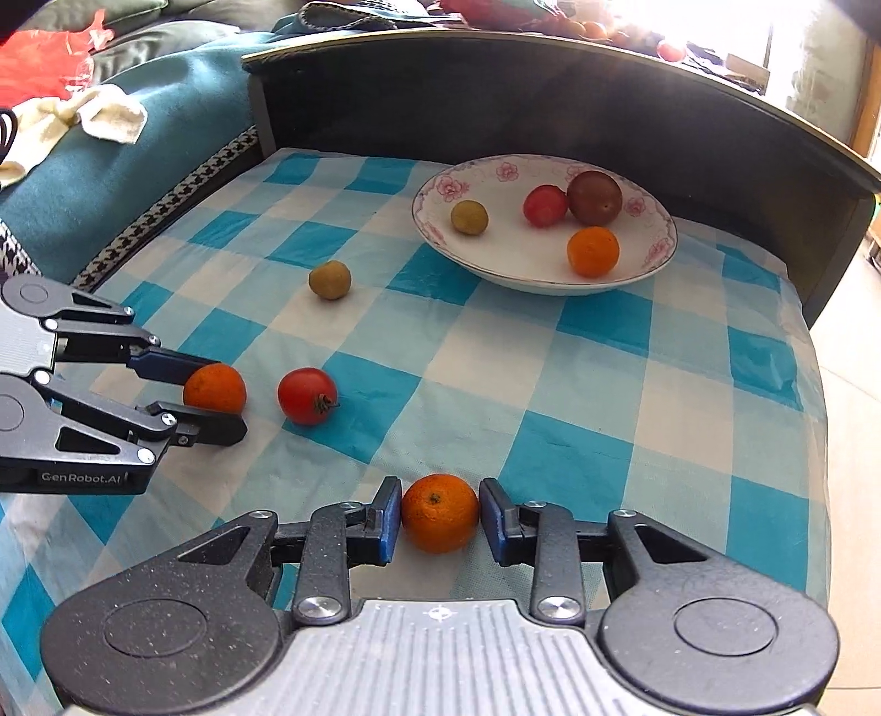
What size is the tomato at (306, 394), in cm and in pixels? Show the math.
Actual span ≈ 2.7 cm
Opposite edges: (294, 370), (322, 422)
Span in the image = √((322 − 294)² + (422 − 370)²) = 59 px
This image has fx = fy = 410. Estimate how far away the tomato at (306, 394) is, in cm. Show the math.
Depth = focal length × actual span ÷ span in the image = 410 × 2.7 ÷ 59 = 18.8 cm
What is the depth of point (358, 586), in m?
0.143
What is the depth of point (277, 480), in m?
0.173
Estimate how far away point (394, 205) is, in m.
0.307
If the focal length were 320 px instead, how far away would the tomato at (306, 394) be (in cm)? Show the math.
Depth = focal length × actual span ÷ span in the image = 320 × 2.7 ÷ 59 = 14.6 cm
